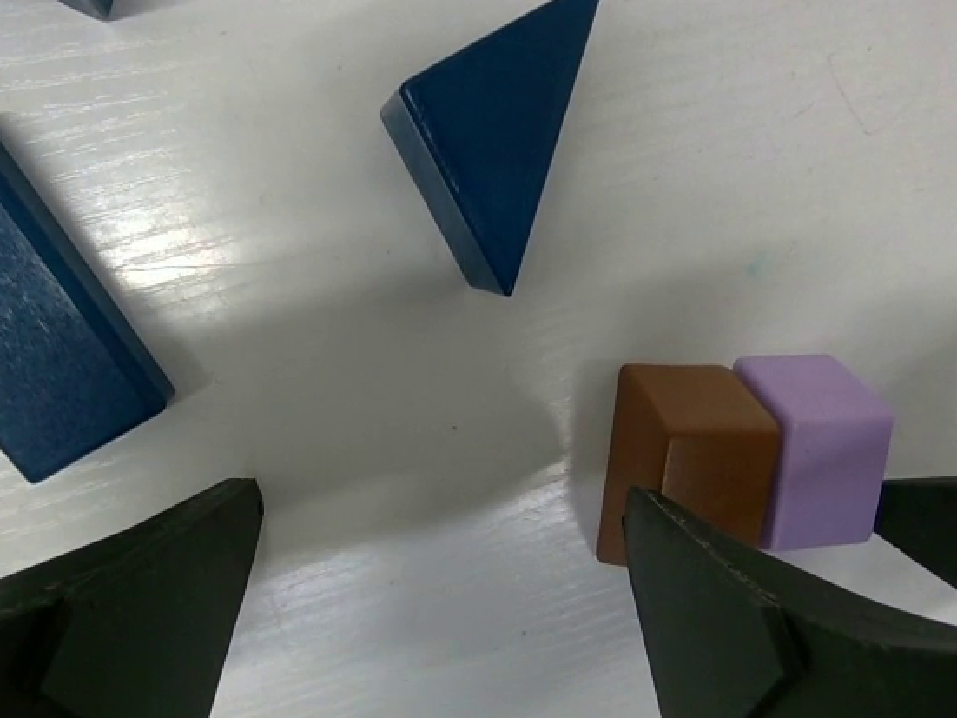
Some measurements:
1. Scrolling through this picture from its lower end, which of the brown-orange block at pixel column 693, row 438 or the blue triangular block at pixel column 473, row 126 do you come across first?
the brown-orange block
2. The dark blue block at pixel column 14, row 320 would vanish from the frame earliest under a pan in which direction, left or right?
right
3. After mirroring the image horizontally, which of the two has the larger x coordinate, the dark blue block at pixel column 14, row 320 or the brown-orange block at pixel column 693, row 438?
the dark blue block
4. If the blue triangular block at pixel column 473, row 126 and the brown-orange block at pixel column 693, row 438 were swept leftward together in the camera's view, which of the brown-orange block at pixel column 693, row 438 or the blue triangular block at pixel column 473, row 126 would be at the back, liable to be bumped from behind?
the brown-orange block
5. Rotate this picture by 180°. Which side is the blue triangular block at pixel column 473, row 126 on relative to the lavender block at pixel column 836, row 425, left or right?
right
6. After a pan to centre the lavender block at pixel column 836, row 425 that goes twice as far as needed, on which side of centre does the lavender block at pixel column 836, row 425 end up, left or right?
left
